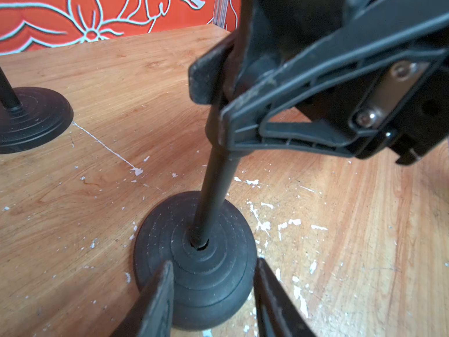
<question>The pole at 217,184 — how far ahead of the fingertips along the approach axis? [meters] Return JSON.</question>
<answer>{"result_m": 0.026}</answer>
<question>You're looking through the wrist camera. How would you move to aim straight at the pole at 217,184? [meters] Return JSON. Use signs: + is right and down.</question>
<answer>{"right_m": 0.003, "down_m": -0.027}</answer>
